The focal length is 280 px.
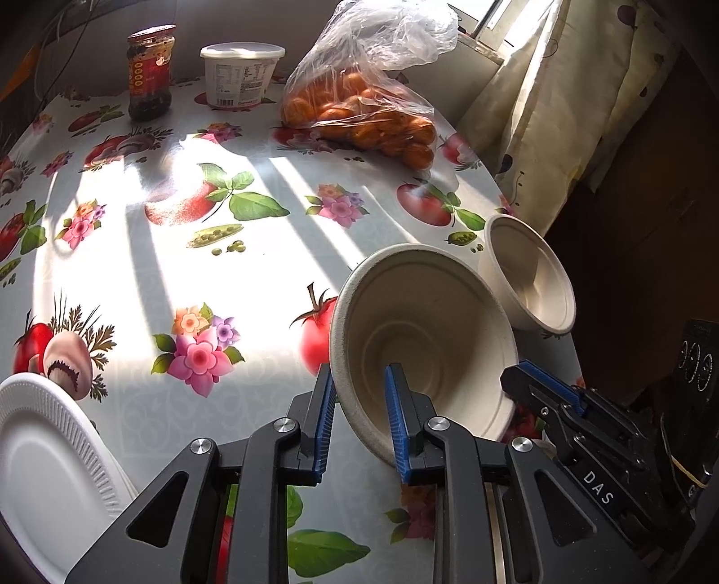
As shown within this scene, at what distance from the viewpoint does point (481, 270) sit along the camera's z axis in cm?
23.0

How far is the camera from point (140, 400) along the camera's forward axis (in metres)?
0.118

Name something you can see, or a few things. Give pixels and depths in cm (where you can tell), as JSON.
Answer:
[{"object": "white tub", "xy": [240, 75]}, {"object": "beige paper bowl", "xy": [432, 323], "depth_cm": 18.5}, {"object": "dark jar", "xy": [150, 71]}]

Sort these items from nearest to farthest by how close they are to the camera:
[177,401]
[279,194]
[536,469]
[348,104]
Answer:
[536,469] → [177,401] → [279,194] → [348,104]

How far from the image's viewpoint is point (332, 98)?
0.264 meters

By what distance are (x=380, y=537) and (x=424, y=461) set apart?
4.54 inches

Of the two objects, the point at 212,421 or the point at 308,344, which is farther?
the point at 308,344

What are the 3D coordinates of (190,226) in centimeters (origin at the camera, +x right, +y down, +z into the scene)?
(-13.0, -5.9, 18.2)

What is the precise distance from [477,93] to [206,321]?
73.9 cm

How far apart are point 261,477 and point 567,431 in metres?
0.136

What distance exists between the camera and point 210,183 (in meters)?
0.207

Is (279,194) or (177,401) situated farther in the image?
(279,194)

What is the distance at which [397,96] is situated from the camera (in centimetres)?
28.0

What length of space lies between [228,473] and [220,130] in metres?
0.336

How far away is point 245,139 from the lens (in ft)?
0.829

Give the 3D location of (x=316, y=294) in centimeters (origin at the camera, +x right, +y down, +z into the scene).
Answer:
(-2.9, -0.5, 19.1)

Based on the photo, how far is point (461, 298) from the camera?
177 mm

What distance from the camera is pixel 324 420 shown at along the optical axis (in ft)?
0.279
